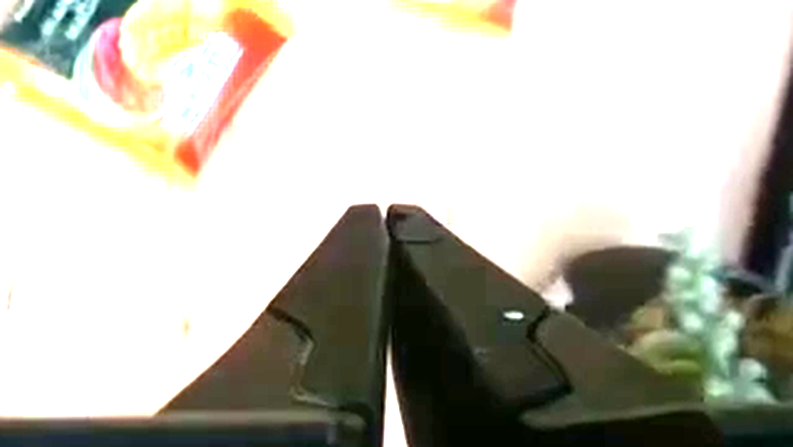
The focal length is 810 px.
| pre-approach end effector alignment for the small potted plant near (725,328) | right 12.0 centimetres, then down 10.3 centimetres |
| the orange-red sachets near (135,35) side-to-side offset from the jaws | left 6.8 centimetres |
